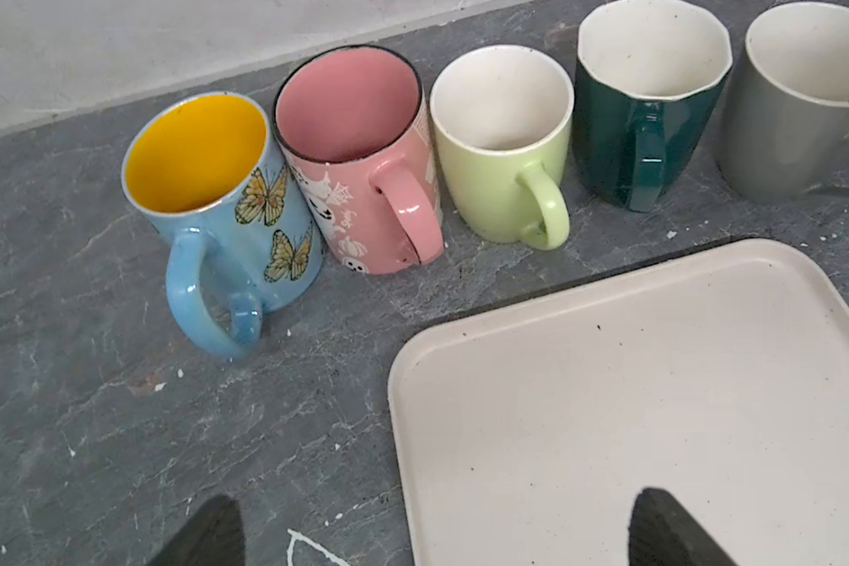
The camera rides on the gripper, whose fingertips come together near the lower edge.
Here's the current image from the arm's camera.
Which gripper-frame move puts the fingers right at the grey mug near (x=820, y=69)?
Answer: Right by 22.9 cm / up by 0.7 cm / forward by 27.4 cm
The pink mug near (x=348, y=107), the blue butterfly mug near (x=225, y=255): which is nearer to the fingertips?
Answer: The blue butterfly mug
what depth is the pale green mug near (x=500, y=97) at
Answer: Roughly 36.3 cm
For alignment with the pale green mug near (x=500, y=97), is a left correction of the hand required? Reply YES or NO.
Answer: NO
Would the tray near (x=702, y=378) remain out ahead of the end effector after it moves 8.5 cm forward? Reply YES or NO.
Answer: YES
The tray sits on which side of the fingers, left or right?
Answer: Right
